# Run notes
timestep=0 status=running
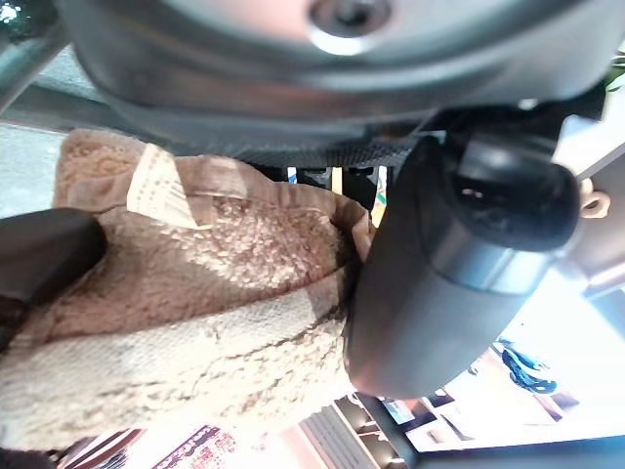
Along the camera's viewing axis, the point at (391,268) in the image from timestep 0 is 72 mm out.
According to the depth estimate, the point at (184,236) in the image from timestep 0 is 91 mm from the camera.
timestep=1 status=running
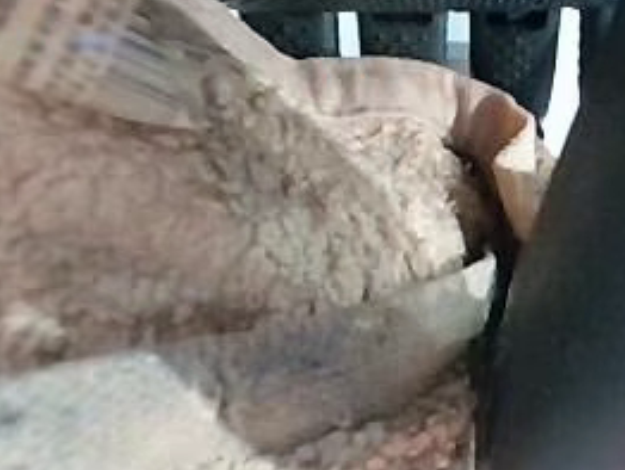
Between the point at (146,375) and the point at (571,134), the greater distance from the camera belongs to the point at (146,375).
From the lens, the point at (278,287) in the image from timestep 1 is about 80 mm away.
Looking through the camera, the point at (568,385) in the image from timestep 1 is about 67 mm away.
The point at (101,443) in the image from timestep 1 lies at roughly 90 mm from the camera.
